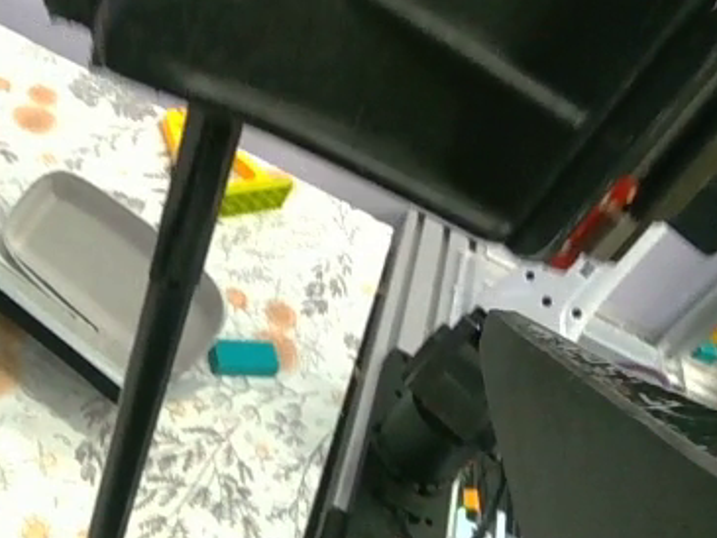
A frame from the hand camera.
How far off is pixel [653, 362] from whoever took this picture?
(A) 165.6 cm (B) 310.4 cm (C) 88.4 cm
(C)
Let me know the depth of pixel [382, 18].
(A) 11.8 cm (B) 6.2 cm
(A)
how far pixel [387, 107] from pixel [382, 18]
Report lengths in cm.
1.4 cm.
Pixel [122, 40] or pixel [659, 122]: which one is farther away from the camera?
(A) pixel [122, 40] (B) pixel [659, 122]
(B)
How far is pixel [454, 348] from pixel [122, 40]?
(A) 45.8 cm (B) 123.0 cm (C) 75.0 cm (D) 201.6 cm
(A)
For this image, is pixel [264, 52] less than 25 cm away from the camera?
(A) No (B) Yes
(B)
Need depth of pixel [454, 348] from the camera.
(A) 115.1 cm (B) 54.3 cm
(B)
